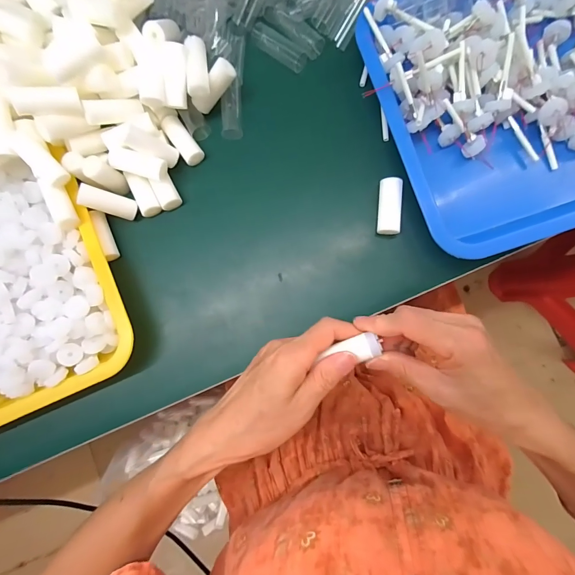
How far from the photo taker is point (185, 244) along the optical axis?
338 mm

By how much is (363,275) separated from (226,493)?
322mm

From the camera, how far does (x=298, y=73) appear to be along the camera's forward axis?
0.339 metres

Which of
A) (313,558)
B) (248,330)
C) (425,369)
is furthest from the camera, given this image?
(248,330)

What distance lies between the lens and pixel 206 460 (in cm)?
22.5

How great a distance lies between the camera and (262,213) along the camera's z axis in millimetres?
342

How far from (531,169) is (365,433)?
323 millimetres

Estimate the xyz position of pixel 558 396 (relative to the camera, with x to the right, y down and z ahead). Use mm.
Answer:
(803, 321, 964)

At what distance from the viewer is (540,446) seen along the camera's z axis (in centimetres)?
22.7

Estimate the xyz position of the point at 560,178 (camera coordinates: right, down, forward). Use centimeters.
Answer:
(25.7, -10.2, 30.6)

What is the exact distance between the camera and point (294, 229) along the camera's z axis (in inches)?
13.55

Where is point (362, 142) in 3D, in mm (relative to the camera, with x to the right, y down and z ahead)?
(77, -148, 333)

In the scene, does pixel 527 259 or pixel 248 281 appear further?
pixel 527 259

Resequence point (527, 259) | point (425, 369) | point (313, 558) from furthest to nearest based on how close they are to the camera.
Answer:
point (527, 259)
point (425, 369)
point (313, 558)

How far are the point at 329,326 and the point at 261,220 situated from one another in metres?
0.148

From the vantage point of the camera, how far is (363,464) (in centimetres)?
32.9

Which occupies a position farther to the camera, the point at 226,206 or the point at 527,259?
the point at 527,259

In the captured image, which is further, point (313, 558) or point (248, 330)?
point (248, 330)

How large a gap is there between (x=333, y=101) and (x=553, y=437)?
345mm

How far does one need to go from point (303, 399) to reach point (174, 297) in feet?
0.577

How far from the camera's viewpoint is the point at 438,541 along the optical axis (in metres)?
0.203

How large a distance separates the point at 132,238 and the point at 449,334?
12.10 inches

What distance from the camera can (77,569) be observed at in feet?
0.786
